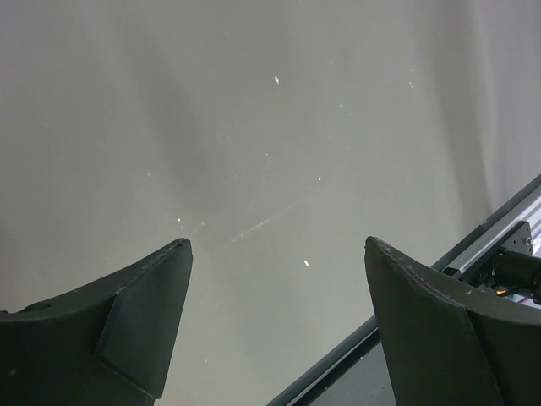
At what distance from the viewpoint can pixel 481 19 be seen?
43.9cm

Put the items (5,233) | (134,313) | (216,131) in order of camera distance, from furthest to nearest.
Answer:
1. (216,131)
2. (5,233)
3. (134,313)

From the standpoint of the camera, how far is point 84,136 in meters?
0.242

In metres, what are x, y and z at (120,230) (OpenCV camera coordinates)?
(-0.123, 0.021, 0.262)

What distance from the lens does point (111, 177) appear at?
0.253 m

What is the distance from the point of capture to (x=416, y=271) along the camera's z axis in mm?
104

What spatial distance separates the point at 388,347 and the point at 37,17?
0.938 feet

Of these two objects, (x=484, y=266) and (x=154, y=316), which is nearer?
(x=154, y=316)

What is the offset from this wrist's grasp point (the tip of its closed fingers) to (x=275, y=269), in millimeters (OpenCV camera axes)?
(-1, 48, 186)

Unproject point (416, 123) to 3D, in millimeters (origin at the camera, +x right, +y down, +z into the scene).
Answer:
(175, -98, 405)

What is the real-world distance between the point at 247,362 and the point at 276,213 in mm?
155

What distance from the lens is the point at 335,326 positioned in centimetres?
38.5

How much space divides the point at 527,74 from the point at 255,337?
0.564 m

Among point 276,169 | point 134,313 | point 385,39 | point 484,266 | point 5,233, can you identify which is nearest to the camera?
point 134,313

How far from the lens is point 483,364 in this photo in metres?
0.063

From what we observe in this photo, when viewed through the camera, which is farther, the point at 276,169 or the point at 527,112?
the point at 527,112

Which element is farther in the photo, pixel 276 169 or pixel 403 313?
pixel 276 169

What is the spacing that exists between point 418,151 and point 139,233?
1.104ft

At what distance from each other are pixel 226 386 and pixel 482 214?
43.8cm

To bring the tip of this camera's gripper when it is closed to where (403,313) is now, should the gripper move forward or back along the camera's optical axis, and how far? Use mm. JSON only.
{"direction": "back", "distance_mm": 46}

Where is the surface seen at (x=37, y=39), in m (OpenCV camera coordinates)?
(-0.161, -0.111, 0.221)

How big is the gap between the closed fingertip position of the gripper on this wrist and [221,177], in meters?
0.160

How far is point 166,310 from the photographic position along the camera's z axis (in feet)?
0.379

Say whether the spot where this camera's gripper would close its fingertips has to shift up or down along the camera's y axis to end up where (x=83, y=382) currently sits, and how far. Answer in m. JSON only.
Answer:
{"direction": "down", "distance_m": 0.019}

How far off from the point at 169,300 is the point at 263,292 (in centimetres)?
22.1

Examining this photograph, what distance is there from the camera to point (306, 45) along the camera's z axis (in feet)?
1.047

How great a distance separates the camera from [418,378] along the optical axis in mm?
92
